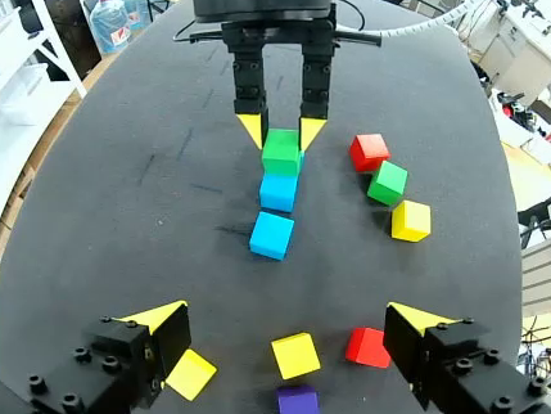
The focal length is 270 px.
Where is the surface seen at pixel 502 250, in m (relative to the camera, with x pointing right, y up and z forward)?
(0.296, -0.056, 0.258)

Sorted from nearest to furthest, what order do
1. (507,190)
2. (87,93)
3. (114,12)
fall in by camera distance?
(507,190) < (87,93) < (114,12)

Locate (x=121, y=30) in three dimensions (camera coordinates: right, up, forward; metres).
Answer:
(-1.132, 1.275, 1.416)

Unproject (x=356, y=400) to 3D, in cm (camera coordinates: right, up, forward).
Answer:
(7.2, -17.6, 19.2)

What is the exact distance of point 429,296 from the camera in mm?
234

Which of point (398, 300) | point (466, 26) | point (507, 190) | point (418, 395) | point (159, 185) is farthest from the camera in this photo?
point (466, 26)

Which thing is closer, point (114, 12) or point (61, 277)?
point (61, 277)

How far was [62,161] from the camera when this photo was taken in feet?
0.902

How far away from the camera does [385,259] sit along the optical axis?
249 millimetres

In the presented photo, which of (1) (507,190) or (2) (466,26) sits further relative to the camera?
(2) (466,26)

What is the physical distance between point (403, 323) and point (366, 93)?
34.0 cm

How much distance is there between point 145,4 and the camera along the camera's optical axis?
4.515 feet

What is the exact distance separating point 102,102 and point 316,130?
32.4 cm

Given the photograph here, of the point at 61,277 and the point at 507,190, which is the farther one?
the point at 507,190

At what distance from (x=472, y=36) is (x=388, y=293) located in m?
2.752

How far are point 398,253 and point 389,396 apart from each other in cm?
14.6

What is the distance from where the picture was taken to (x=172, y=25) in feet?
1.335

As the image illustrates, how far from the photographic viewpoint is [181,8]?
0.440m

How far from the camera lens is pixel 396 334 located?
0.292 feet

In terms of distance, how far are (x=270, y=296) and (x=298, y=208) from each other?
8.9 centimetres

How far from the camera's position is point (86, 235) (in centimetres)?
24.0

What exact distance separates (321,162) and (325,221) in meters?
0.069

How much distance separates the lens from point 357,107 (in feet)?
1.081
